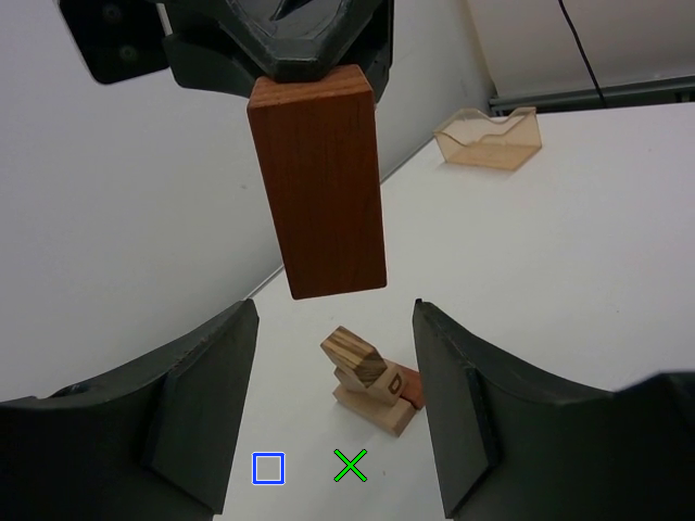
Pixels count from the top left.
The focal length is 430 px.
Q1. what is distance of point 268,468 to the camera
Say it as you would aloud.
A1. forty-three centimetres

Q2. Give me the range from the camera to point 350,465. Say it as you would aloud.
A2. thirty-nine centimetres

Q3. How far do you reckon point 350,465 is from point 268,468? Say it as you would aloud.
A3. nine centimetres

